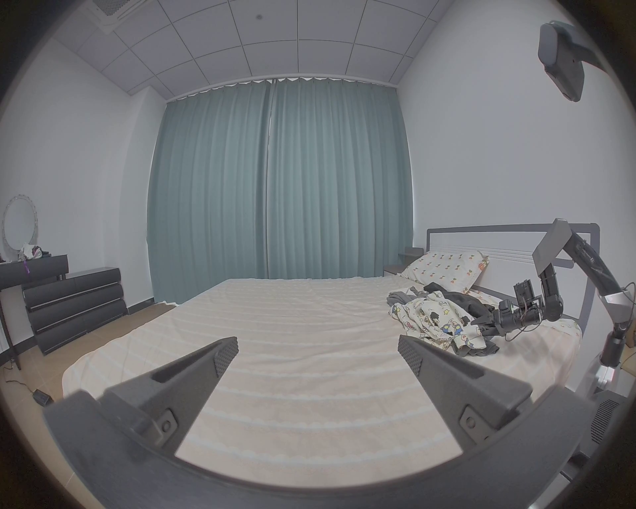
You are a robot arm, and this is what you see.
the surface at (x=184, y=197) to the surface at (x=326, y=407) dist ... 2.31 meters
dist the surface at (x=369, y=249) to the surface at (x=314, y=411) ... 1.70 meters
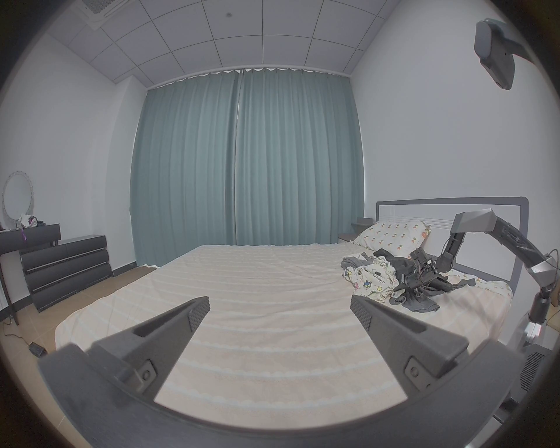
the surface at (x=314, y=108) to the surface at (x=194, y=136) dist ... 1.64 meters
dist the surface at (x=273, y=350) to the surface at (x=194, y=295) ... 0.44 meters
